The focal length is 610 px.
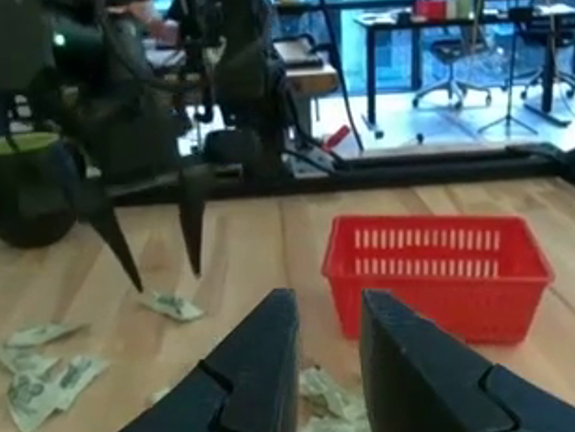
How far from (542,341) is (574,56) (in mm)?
4463

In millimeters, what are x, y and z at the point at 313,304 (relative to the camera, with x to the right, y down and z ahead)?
(21, 71, 488)

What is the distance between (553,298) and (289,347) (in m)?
0.444

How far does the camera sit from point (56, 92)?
15.94 inches

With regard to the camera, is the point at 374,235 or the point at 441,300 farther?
the point at 374,235

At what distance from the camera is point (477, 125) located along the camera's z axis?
4035 millimetres

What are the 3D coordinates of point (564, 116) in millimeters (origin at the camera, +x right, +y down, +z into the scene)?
(1896, -681, 4150)

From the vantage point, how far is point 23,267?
588 mm

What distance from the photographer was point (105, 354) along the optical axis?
0.437 meters

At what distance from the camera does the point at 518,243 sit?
0.473 meters

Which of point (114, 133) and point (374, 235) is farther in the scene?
point (374, 235)

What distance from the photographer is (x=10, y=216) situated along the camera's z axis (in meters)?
0.613

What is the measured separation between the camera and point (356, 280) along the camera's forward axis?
0.410 m

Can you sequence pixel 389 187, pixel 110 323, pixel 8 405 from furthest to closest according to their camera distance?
pixel 389 187, pixel 110 323, pixel 8 405

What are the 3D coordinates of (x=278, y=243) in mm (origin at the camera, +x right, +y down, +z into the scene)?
(-9, 27, 608)

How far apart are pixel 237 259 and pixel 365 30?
386.4cm

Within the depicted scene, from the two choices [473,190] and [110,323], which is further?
[473,190]

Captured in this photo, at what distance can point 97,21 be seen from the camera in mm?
411

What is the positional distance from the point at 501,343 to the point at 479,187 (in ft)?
1.138

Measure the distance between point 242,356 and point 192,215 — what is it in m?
0.410

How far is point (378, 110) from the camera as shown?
4446mm

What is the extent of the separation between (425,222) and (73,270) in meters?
0.327

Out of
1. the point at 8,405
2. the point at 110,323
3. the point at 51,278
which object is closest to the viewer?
the point at 8,405
